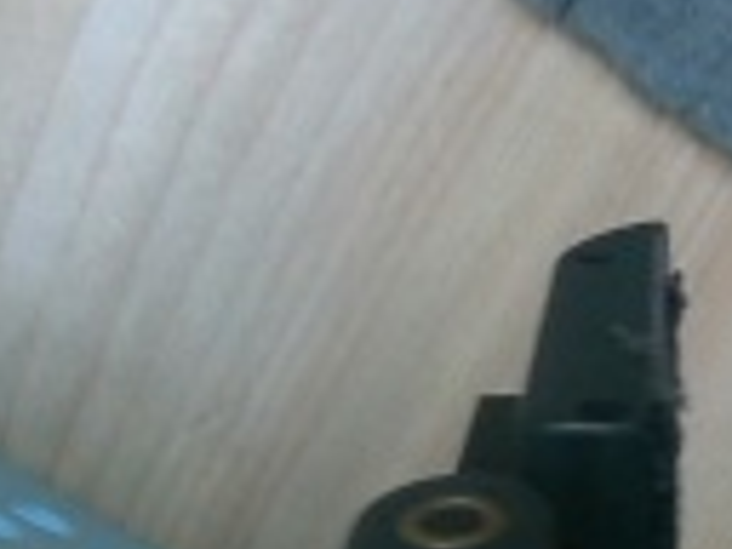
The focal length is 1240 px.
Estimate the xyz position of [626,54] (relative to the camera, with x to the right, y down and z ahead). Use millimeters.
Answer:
(40, -34, 190)

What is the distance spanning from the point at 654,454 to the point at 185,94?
13.5cm

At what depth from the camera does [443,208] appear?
193 millimetres

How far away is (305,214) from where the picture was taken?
0.197 meters

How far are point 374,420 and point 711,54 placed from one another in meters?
0.076

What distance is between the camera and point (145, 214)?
0.201 m

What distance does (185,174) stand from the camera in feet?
0.660

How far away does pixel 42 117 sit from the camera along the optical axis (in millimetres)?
207

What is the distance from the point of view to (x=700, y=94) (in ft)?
0.610

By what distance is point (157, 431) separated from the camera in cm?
19.6

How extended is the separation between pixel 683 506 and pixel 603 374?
0.099m

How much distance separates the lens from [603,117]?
0.191 meters

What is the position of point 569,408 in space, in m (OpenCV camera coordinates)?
(0.014, 0.009, 0.085)

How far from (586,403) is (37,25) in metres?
0.147

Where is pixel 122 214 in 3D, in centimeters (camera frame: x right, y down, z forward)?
(-3.4, -0.9, 20.2)

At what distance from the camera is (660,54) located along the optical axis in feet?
0.617

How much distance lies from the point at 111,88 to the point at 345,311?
1.95 inches
